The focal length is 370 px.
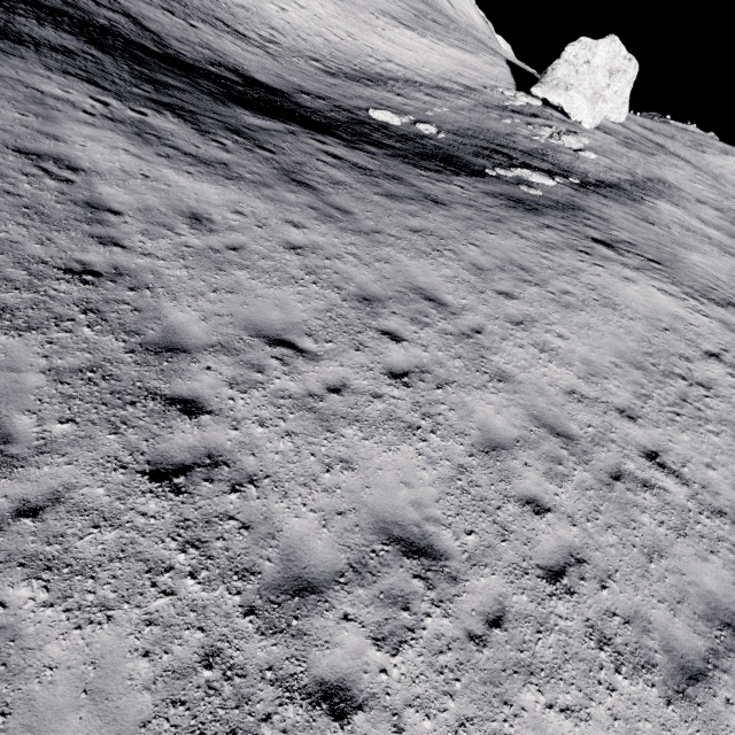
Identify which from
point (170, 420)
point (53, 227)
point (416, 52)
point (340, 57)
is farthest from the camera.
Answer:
point (416, 52)

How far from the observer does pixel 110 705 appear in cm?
344

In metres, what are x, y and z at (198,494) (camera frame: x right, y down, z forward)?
(-2.21, 1.66, 4.79)

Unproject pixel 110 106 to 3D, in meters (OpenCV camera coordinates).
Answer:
(-7.40, -7.54, 10.60)

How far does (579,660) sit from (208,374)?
268 inches

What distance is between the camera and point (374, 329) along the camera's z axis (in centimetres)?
780

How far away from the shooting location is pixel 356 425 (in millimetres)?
6199

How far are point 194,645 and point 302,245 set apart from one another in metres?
7.77

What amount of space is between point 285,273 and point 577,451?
7.14m

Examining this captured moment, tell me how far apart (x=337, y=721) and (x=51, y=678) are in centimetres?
281

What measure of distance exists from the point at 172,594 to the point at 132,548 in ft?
2.31

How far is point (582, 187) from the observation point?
67.5ft

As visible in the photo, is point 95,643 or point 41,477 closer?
point 95,643

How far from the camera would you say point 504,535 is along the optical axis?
5836 millimetres

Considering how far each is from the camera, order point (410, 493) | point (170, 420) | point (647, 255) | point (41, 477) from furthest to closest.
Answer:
point (647, 255), point (410, 493), point (170, 420), point (41, 477)

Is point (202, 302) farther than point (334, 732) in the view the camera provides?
Yes

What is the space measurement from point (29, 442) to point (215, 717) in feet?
12.3

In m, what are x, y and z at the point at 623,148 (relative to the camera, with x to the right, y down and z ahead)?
(22.77, -19.50, 32.75)

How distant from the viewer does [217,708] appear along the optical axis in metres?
3.67

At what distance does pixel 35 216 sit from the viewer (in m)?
6.80

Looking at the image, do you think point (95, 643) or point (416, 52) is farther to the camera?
point (416, 52)

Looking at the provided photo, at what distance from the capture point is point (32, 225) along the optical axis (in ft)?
21.8

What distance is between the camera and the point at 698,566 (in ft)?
21.9
